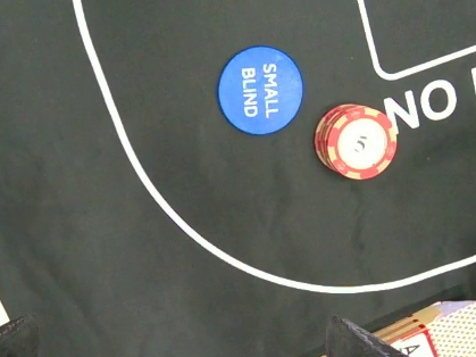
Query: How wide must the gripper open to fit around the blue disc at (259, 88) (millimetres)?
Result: 48 millimetres
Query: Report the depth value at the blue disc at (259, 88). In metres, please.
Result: Approximately 0.28 metres.
